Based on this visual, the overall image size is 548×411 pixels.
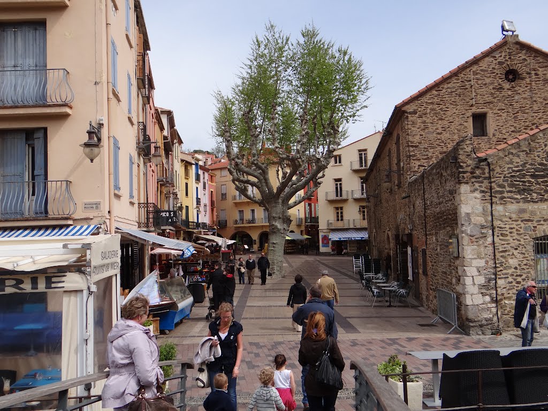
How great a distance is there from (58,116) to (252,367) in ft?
24.0

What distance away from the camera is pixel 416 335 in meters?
12.3

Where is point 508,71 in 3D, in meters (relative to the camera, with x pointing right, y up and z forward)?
(8.82, 5.02, 19.22)

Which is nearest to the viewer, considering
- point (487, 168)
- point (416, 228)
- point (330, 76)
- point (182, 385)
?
point (182, 385)

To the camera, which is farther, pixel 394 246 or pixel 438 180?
pixel 394 246

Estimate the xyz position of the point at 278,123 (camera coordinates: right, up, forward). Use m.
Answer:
(0.29, 5.18, 32.44)

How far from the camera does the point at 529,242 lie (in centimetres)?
1285

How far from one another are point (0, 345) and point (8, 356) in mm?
162

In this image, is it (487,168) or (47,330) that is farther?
(487,168)

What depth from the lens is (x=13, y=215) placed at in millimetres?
11609

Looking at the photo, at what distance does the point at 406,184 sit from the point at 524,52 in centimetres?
641

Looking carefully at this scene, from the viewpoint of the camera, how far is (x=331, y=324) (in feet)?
21.2

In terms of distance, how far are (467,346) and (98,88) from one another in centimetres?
1020

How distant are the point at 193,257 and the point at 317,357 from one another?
72.1 ft

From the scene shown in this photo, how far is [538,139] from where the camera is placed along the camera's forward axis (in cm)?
1292

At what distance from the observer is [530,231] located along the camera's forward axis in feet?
42.2

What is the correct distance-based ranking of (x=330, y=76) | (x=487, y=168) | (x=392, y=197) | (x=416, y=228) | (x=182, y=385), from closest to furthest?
(x=182, y=385) < (x=487, y=168) < (x=416, y=228) < (x=392, y=197) < (x=330, y=76)

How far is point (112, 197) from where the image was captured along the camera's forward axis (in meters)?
12.2

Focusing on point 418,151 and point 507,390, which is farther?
point 418,151

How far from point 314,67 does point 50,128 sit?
20299 mm

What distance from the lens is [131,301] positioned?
176 inches

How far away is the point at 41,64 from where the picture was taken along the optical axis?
1201 centimetres

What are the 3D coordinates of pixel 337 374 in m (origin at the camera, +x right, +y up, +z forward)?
(0.68, -1.79, 5.41)
